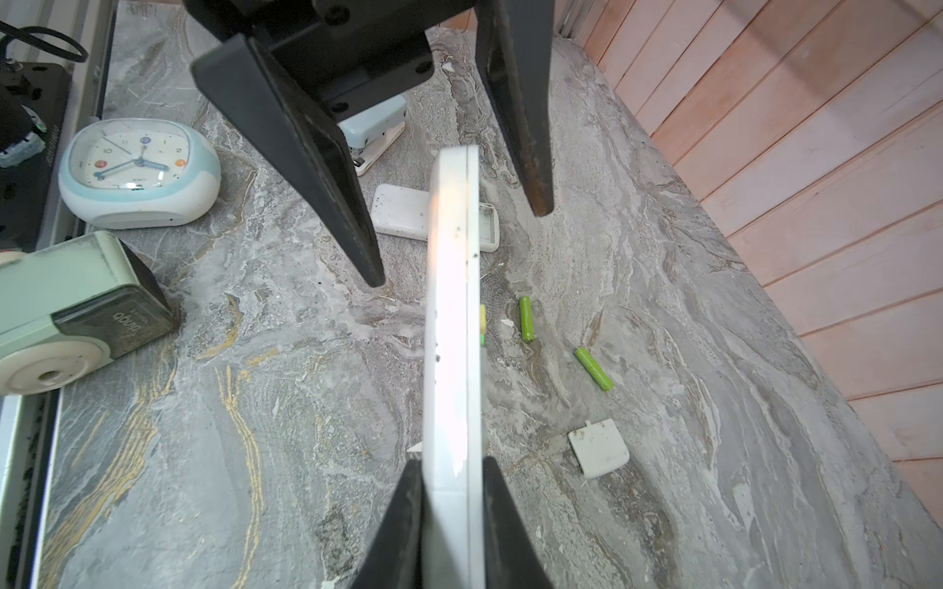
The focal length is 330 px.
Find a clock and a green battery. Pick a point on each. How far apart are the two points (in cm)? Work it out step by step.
Clock: pixel (139, 168), depth ~ 26.4 cm
Green battery: pixel (581, 352), depth ~ 31.4 cm
Gap in the image plane ~ 40.1 cm
Depth gap = 31.4 - 26.4 = 5.0 cm
Straight-line distance = sqrt(gap in the image plane**2 + depth gap**2) = sqrt(40.1**2 + 5.0**2) = 40.4 cm
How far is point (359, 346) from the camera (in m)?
0.28
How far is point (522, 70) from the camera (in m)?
0.10
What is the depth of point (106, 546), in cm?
19.1
